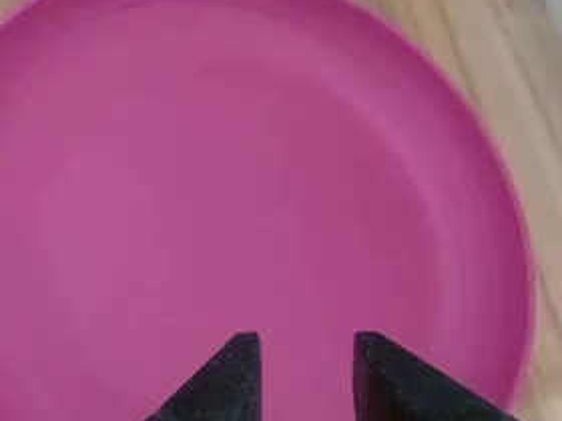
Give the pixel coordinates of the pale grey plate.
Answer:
This photo doesn't show any pale grey plate.
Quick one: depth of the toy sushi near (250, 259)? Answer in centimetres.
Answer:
I can't find the toy sushi in this picture.
